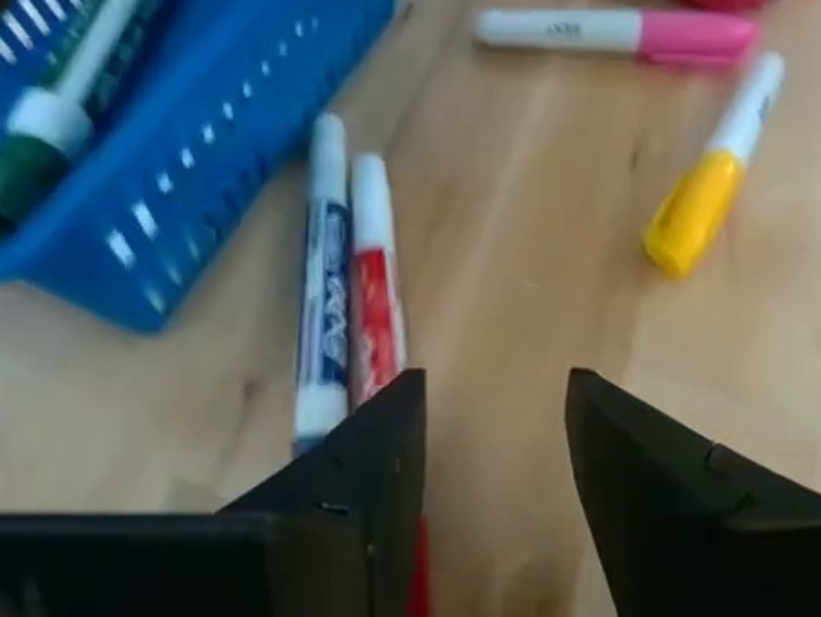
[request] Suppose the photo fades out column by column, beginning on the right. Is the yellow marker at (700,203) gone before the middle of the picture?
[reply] yes
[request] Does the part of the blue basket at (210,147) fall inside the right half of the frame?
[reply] no
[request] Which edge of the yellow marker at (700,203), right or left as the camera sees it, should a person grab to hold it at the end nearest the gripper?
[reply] left
